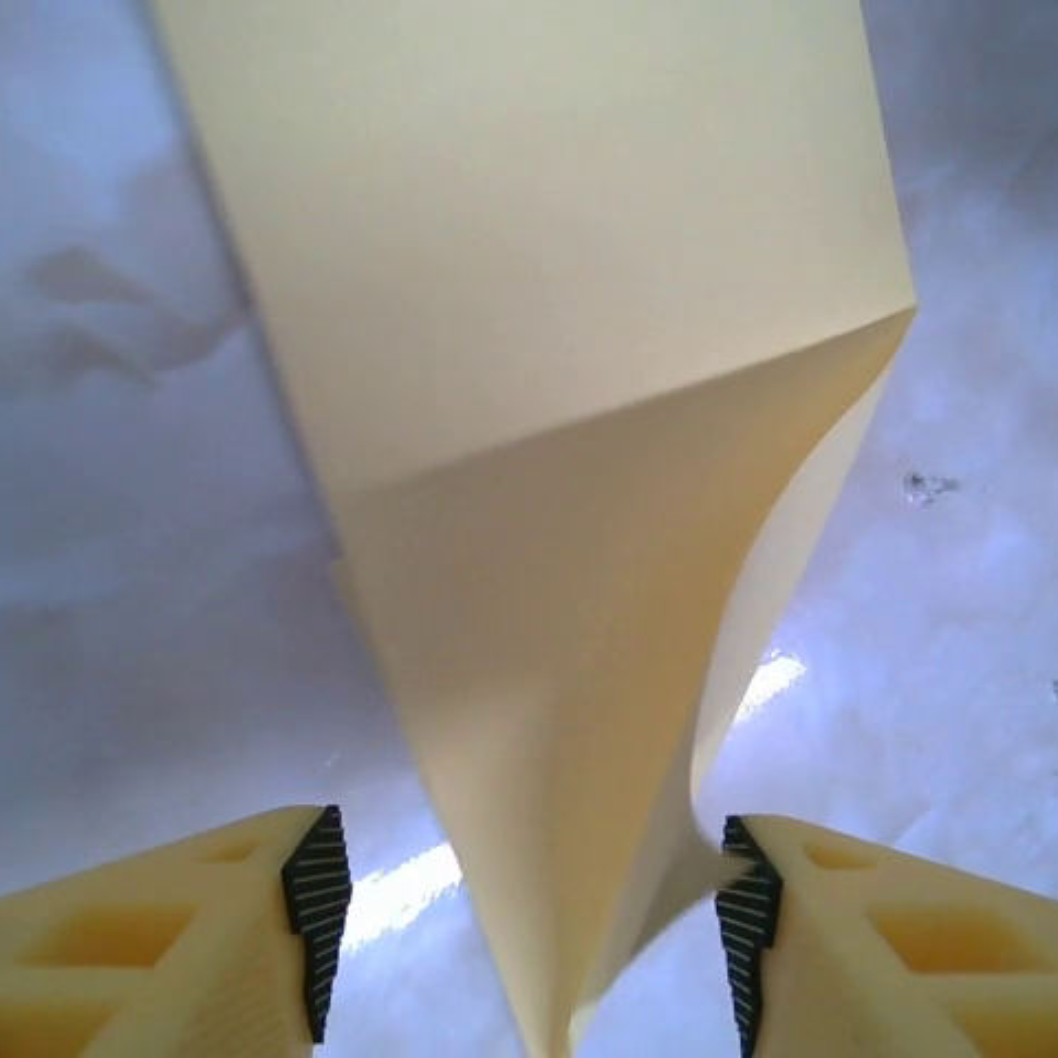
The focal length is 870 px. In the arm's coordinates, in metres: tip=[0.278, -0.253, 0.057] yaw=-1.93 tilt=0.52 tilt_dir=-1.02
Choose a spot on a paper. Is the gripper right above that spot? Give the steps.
Paper: pixel (574, 252)
Where the gripper would land: (441, 742)
Error right in the image ≈ 0.020 m
Error up in the image ≈ 0.076 m
Image right, in the arm's axes = (cos(yaw), sin(yaw)) = (cos(-1.93), sin(-1.93)) = (-0.352, -0.936)
Image up, in the arm's axes = (-sin(yaw), cos(yaw)) = (0.936, -0.352)
Move = error right × image right + error up × image up = 0.020 × (-0.352, -0.936) + 0.076 × (0.936, -0.352) = (0.064, -0.045) m
Goal = tip + move = (0.278, -0.253) + (0.064, -0.045) = (0.342, -0.298) m
Length of the move = √(0.064² + (-0.045)²) = 0.078 m
Lined up (within 0.02 m)? 0.078 ≥ 0.02, so no
